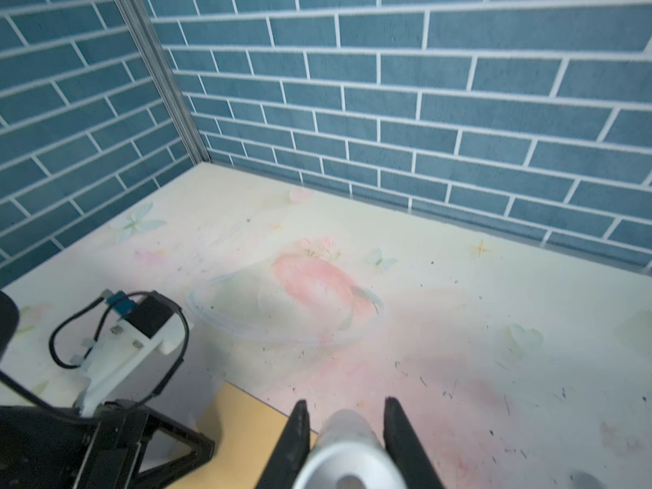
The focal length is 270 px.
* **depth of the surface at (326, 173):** 0.576m
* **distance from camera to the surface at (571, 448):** 0.220m
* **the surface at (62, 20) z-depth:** 0.508m
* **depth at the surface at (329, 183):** 0.587m
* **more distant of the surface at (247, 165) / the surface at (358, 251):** the surface at (247, 165)
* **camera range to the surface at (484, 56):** 0.322m
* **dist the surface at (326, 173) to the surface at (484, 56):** 0.322m
